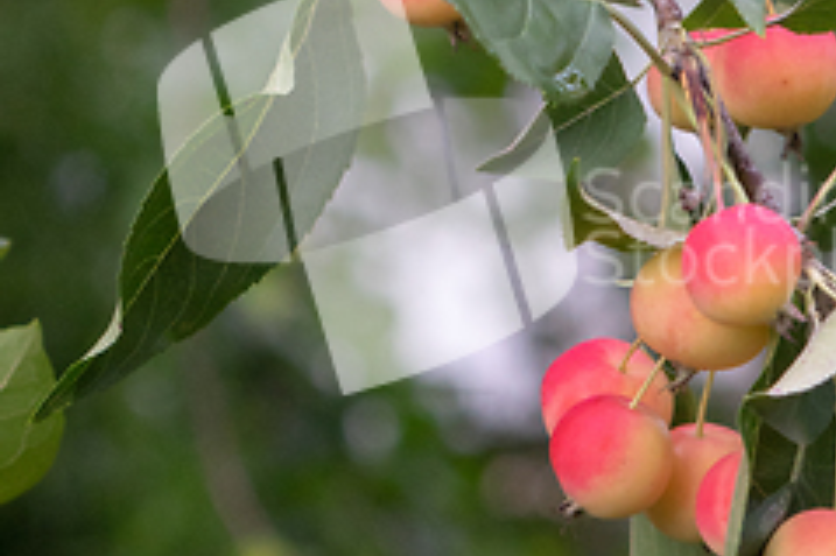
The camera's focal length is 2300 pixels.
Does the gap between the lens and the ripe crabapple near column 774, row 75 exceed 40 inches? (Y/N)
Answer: N.
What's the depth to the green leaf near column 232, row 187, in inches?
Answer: 18.8 inches.
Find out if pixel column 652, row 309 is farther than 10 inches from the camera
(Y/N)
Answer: Y.
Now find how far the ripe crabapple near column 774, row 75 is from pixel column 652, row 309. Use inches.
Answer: 2.7 inches.
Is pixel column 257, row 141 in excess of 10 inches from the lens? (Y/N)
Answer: Y.
